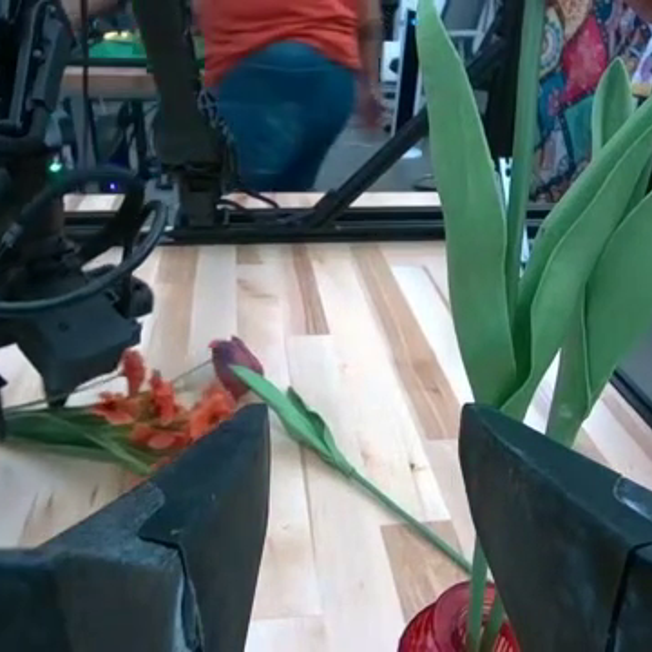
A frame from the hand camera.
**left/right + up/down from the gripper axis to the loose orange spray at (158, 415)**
Left by 4.5 in, down by 5.2 in.

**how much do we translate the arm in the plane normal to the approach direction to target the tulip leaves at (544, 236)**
Right by 1.8 in, up by 1.1 in.

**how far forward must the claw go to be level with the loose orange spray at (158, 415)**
10.1 in.

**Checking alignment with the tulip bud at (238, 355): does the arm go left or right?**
Left.

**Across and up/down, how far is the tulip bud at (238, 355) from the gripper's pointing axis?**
Left by 2.7 in, down by 4.7 in.

